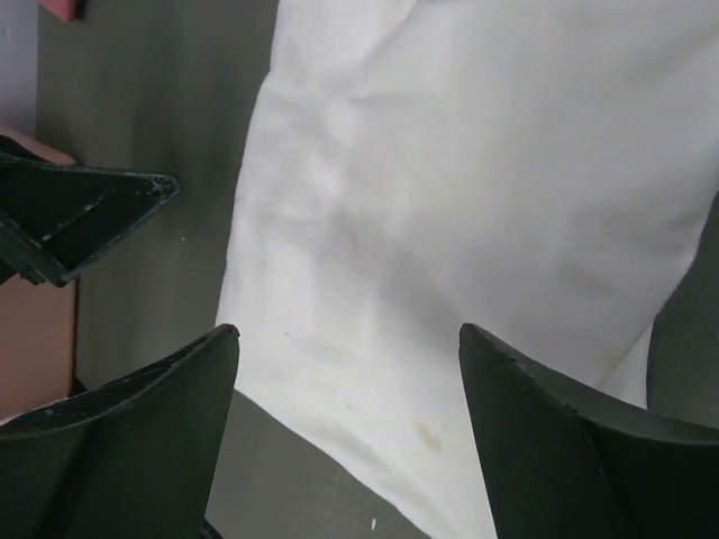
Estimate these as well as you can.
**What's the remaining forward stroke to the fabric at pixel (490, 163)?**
6.5 centimeters

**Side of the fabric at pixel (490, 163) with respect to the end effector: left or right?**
Right

